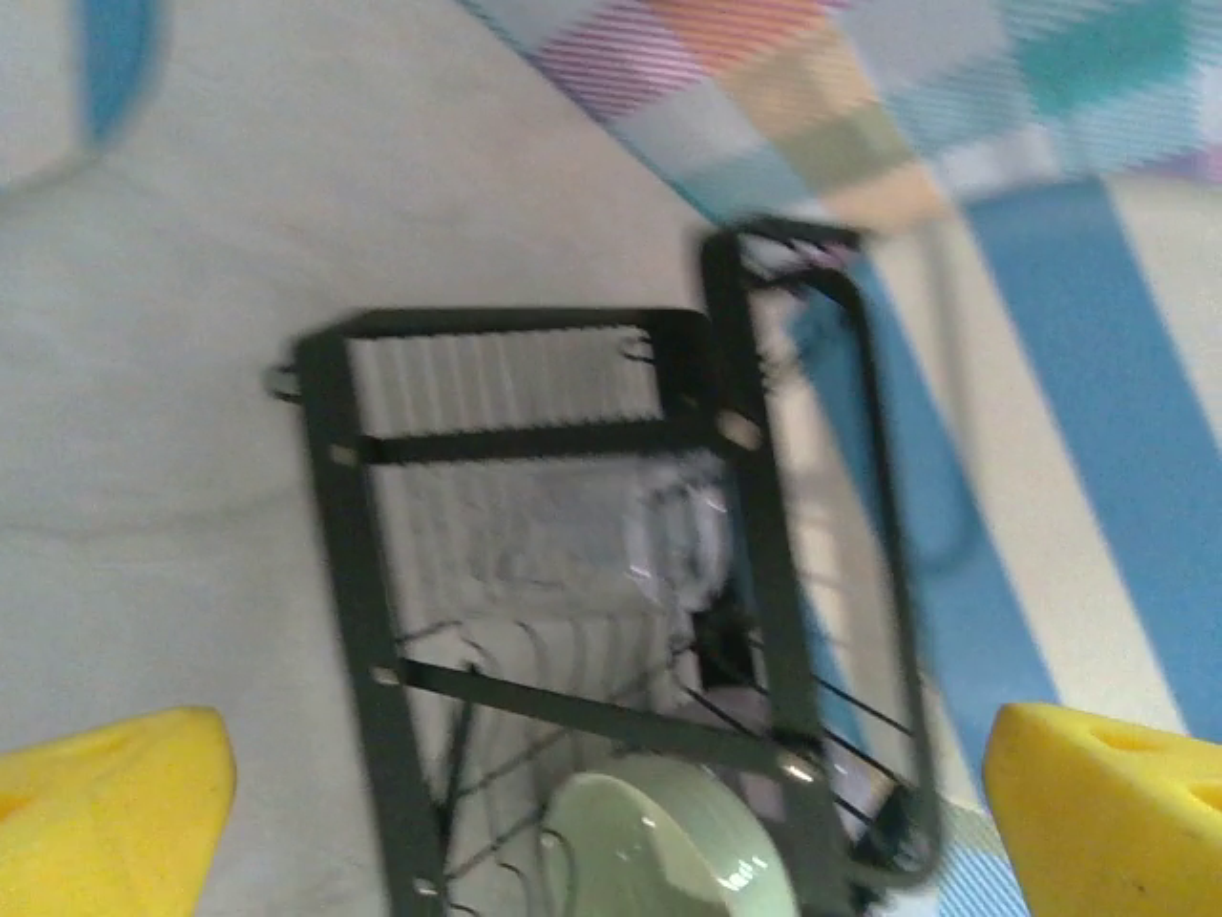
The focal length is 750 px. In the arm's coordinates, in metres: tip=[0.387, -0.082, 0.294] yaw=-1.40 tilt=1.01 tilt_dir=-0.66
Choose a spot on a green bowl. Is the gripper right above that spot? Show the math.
Green bowl: at (646, 839)
Spot straight below the gripper: (16, 636)
Error right in the image: about 0.321 m
Error up in the image: about -0.141 m
Image right, in the arm's axes = (cos(yaw), sin(yaw)) = (cos(-1.40), sin(-1.40)) = (0.170, -0.985)
Image up, in the arm's axes = (-sin(yaw), cos(yaw)) = (0.985, 0.170)
Move = error right * image right + error up * image up = 0.321 * (0.170, -0.985) + (-0.141) * (0.985, 0.170) = (-0.084, -0.340) m
New position = tip + move = (0.387, -0.082) + (-0.084, -0.340) = (0.303, -0.422) m
Distance to move = sqrt((-0.084)^2 + (-0.340)^2) = 0.350 m
Lined up (within 0.02 m)? 0.350 >= 0.02, so no
